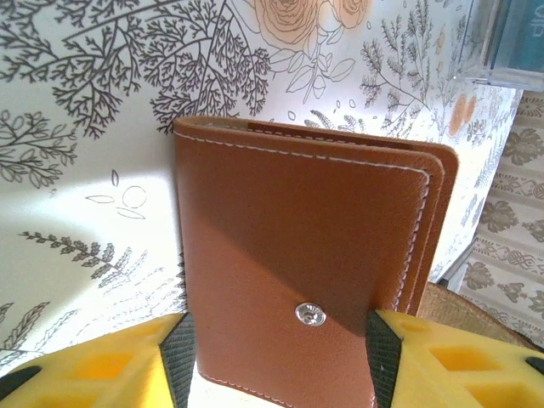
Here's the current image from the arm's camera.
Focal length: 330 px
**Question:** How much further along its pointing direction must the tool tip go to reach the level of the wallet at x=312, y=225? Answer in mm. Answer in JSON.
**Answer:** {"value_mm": 10}

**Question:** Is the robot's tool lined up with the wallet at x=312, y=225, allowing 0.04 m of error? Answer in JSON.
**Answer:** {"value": true}

